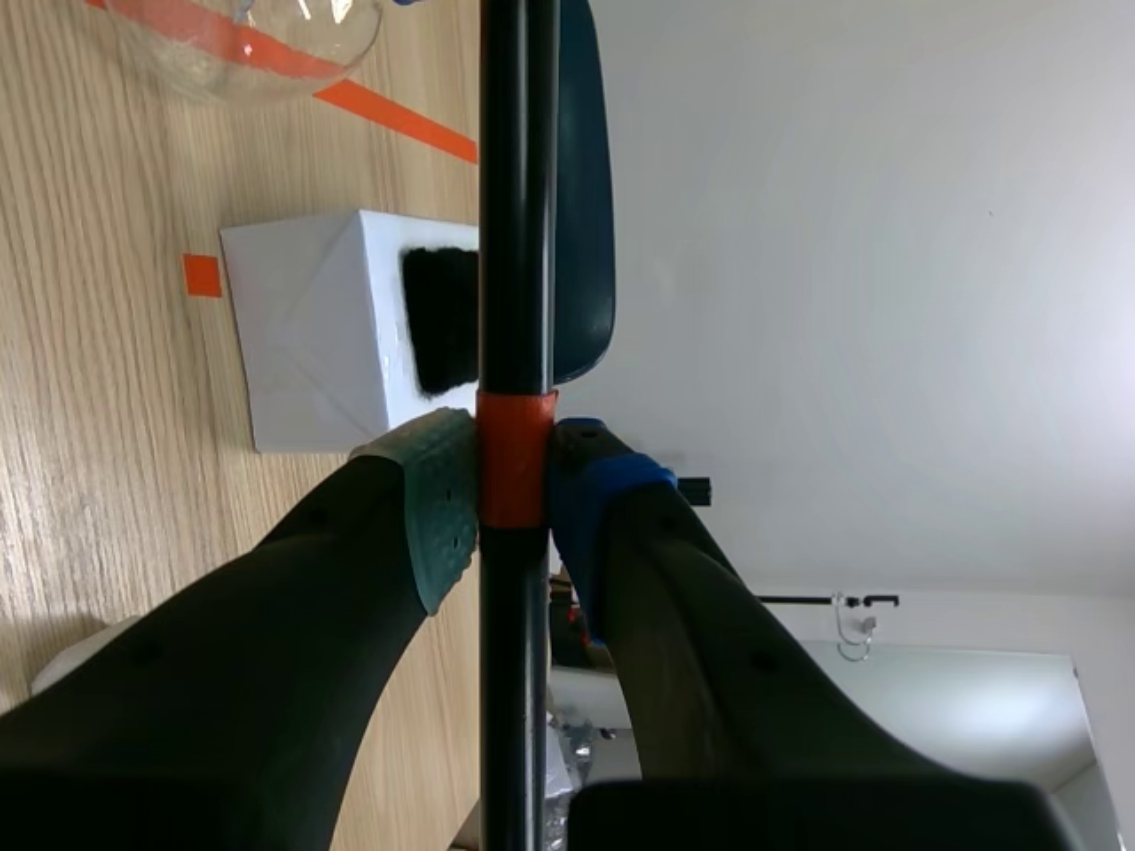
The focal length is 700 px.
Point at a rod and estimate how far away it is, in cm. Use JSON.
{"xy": [518, 213], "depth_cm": 11.0}
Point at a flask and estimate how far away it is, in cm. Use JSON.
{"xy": [233, 43], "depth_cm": 28.1}
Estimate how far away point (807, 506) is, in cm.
204.6
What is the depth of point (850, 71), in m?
1.195
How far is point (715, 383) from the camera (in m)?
1.755
